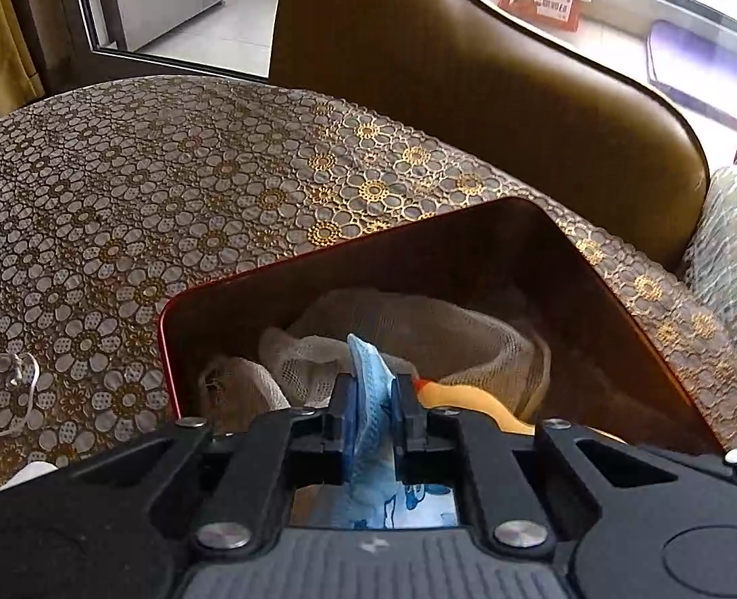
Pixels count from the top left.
depth at pixel [238, 409] (mm):
216
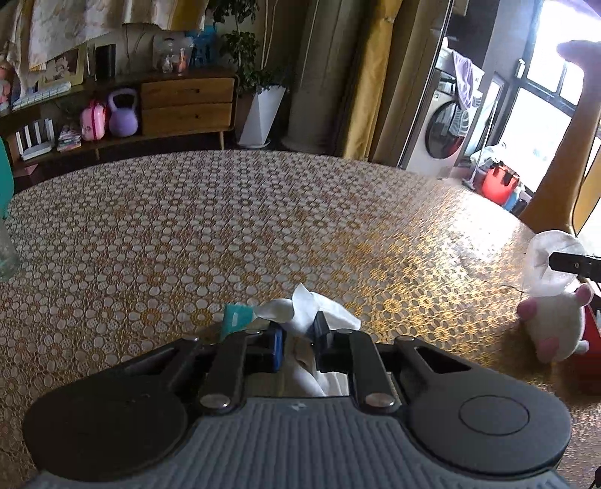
depth at pixel [336, 91] (mm):
1485
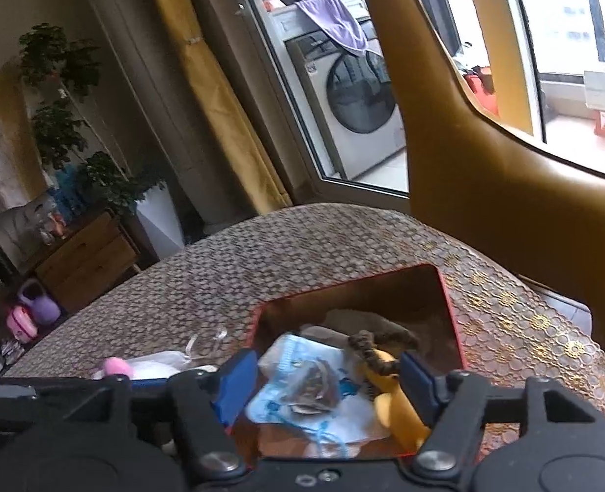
depth at pixel [58, 197] (mm):
1712
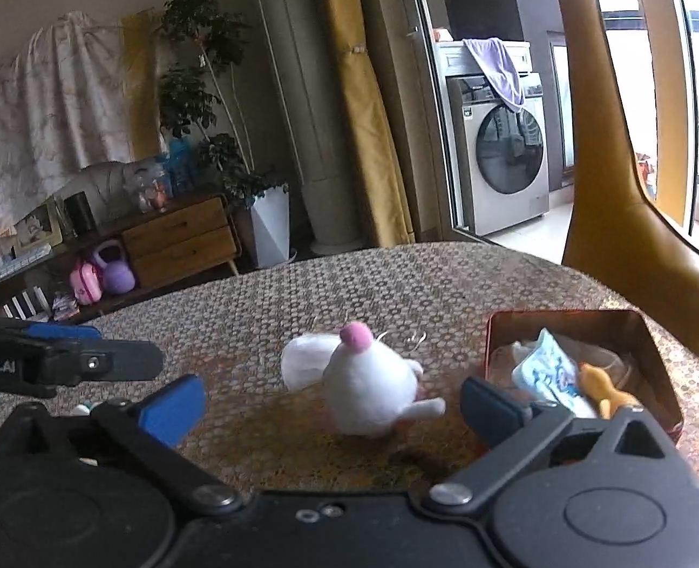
depth at pixel [343, 58] (mm):
1567
